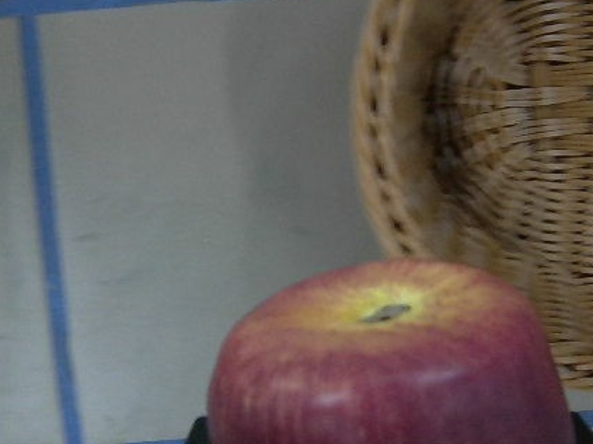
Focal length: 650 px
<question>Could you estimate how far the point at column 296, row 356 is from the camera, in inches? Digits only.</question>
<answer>4.9</answer>
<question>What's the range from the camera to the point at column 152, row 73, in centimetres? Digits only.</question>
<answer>32.6</answer>
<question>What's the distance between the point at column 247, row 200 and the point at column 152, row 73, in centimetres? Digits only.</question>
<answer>7.9</answer>
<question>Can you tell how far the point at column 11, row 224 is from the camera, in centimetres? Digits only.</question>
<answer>34.3</answer>
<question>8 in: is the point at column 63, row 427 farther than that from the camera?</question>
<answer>yes</answer>
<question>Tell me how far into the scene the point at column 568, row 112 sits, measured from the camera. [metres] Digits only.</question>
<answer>0.312</answer>
